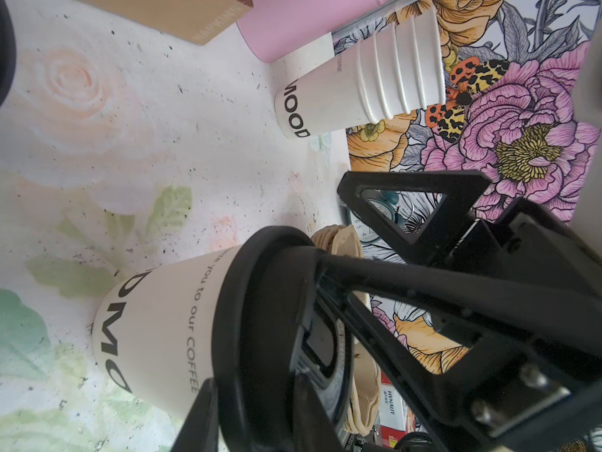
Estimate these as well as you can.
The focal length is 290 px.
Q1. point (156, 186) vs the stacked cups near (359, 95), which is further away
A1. The stacked cups near (359, 95)

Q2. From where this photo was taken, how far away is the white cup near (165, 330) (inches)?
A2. Approximately 4.1in

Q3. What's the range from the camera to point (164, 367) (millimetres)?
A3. Approximately 102mm

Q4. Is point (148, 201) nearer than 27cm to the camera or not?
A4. Yes

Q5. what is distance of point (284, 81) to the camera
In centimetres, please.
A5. Approximately 37.2cm

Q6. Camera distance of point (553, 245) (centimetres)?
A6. Approximately 13.7cm

